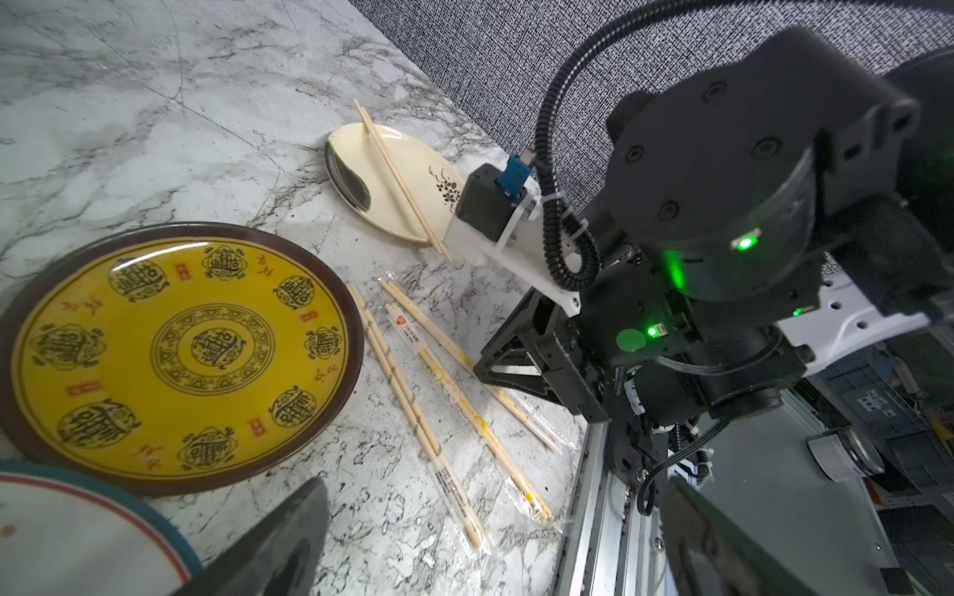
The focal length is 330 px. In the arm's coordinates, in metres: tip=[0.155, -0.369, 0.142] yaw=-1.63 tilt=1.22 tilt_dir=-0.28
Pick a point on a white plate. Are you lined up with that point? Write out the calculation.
White plate: at (428, 170)
Going straight down, the gripper lands at: (365, 542)
Gap right in the image ~ -0.008 m, ignoring height (the point only appears right of the landing spot because of the viewpoint)
Gap up in the image ~ 0.327 m
Image right, in the arm's axes = (cos(yaw), sin(yaw)) = (cos(-1.63), sin(-1.63)) = (-0.059, -0.998)
Image up, in the arm's axes = (-sin(yaw), cos(yaw)) = (0.998, -0.059)
Move = gap right * image right + gap up * image up = -0.008 * (-0.059, -0.998) + 0.327 * (0.998, -0.059) = (0.327, -0.011) m
Target = tip + move = (0.155, -0.369) + (0.327, -0.011) = (0.482, -0.380) m
Distance to move = sqrt(0.327**2 + (-0.011)**2) = 0.327 m
Lined up (within 0.02 m)? 0.327 >= 0.02, so no
